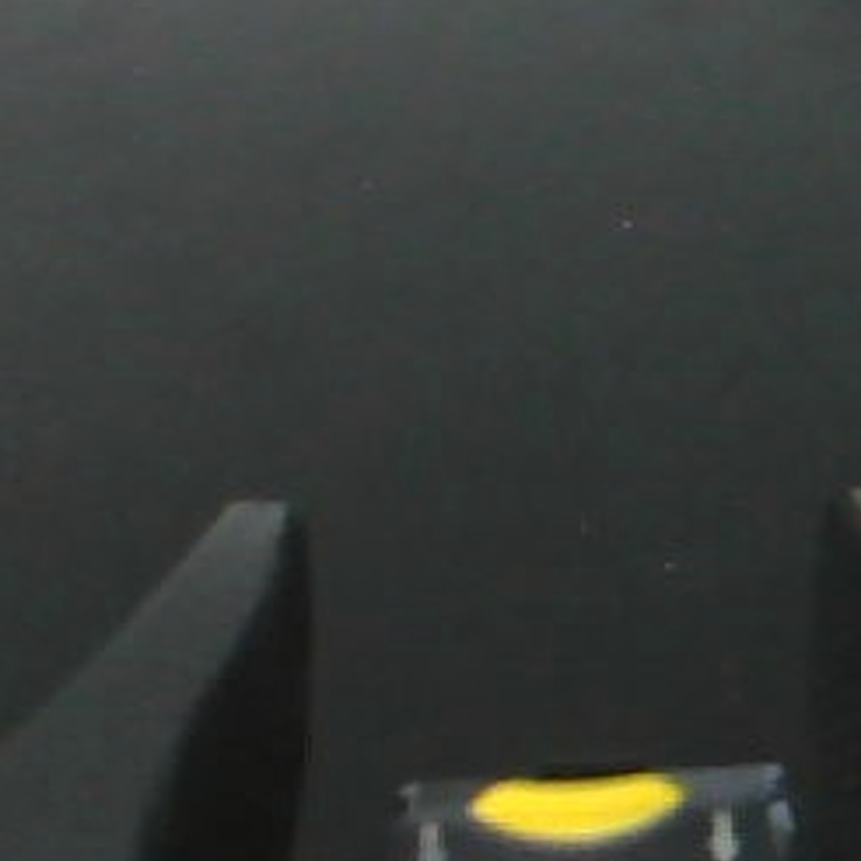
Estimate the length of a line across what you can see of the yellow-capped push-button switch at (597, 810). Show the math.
Physical size ≈ 1.3 cm
Endpoints: (474, 817), (677, 806)
Size in pixels = sqrt((677 - 474)^2 + (817 - 806)^2) = 203 px
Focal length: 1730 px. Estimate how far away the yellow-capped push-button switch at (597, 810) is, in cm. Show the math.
Distance from the camera = focal length * physical size / size in pixels = 1730 * 1.3 / 203 = 11.1 cm
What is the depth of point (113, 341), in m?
0.66
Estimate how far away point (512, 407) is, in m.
0.60
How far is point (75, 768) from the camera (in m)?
0.08
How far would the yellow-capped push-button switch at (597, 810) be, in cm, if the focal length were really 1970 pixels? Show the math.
Distance from the camera = focal length * physical size / size in pixels = 1970 * 1.3 / 203 = 12.6 cm
